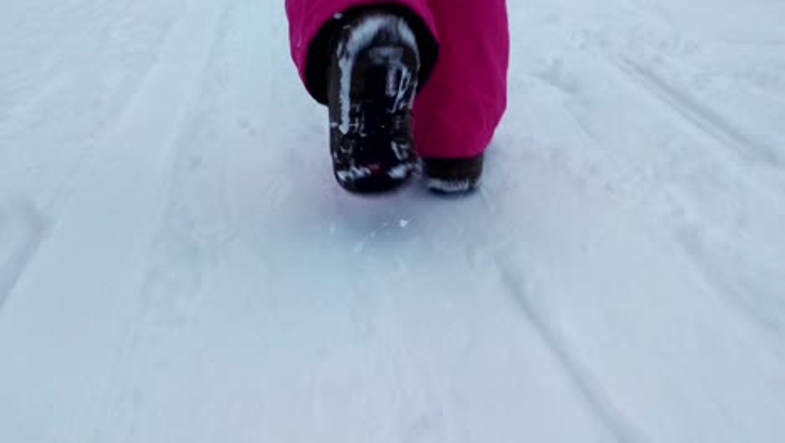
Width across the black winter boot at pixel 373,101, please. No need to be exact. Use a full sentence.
The width of the black winter boot at pixel 373,101 is 10 centimetres.

